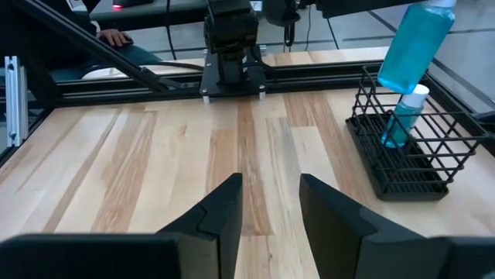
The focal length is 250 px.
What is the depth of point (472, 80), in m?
2.091
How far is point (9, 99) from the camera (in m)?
0.418
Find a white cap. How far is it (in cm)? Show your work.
Pixel: (413, 100)
Opposite edges: (410, 106), (421, 84)
Span in the image = √((421 - 410)² + (106 - 84)²) = 25 px
Physical span ≈ 2.9 cm
Depth = focal length × physical span / span in the image = 250 × 2.9 / 25 = 29.0 cm
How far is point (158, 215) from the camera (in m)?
0.307
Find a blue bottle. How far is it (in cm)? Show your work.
Pixel: (428, 18)
Opposite edges: (397, 31), (435, 51)
Span in the image = √((435 - 397)² + (51 - 31)²) = 43 px
Physical span ≈ 3.4 cm
Depth = focal length × physical span / span in the image = 250 × 3.4 / 43 = 19.8 cm
